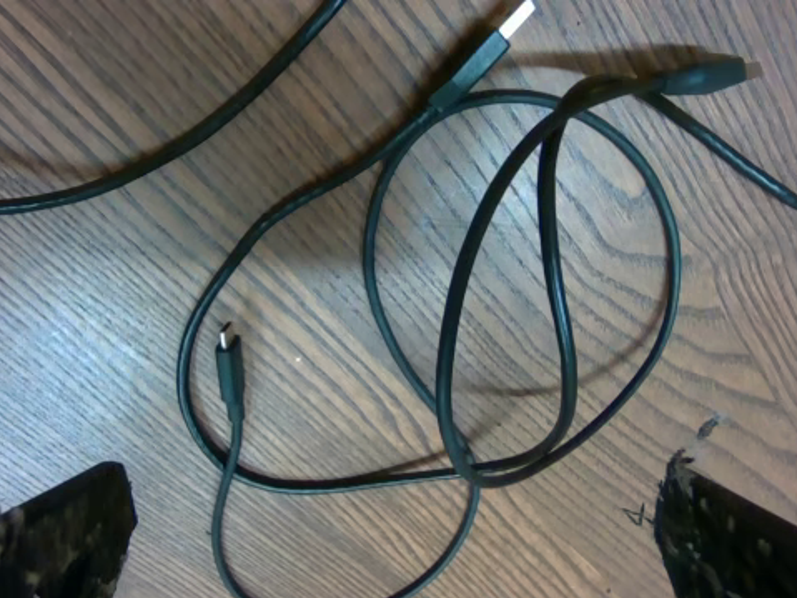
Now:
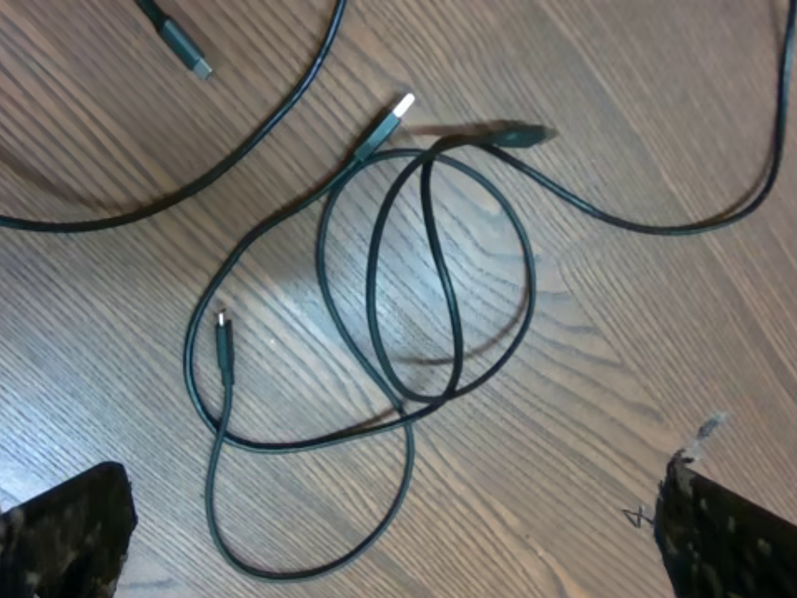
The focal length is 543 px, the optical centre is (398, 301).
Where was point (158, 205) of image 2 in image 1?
[132, 171]
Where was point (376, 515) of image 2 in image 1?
[424, 561]
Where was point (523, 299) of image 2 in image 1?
[655, 315]
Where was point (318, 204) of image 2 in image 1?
[369, 173]
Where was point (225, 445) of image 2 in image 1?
[236, 482]
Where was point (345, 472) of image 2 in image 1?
[387, 514]
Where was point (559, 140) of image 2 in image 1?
[757, 81]
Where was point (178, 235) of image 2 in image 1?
[164, 214]
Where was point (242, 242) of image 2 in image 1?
[255, 226]
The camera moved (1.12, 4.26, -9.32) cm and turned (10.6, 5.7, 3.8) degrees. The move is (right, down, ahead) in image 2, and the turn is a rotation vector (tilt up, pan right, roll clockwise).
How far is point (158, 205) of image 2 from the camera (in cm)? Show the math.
Match in image 1: (132, 171)
Lens distortion: small
Without the rotation = (132, 171) rotated by (-10.6, -5.7, -3.8) degrees = (64, 290)
Shift in x = 64 − 158 = -94 px
Pixels from centre = 64 − 398 = -334 px
Depth = (focal length × move right − pixels from centre × move ahead) / shift = (543 × 1.12 − (-334) × (-9.32)) / (-94) = (608.16 − 3112.88) / (-94) = -2504.72 / (-94) = 26.6 cm
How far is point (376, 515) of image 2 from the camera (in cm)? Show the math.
Match in image 1: (424, 561)
Lens distortion: small
Without the rotation = (424, 561) rotated by (-10.6, -5.7, -3.8) degrees = (392, 697)
Shift in y = 697 − 515 = 182 px
Pixels from centre = 697 − 301 = 396 px
Depth = (focal length × move down − pixels from centre × move ahead) / shift = (543 × 4.26 − 396 × (-9.32)) / 182 = (2313.18 − (-3690.72)) / 182 = 6003.9 / 182 = 33.0 cm
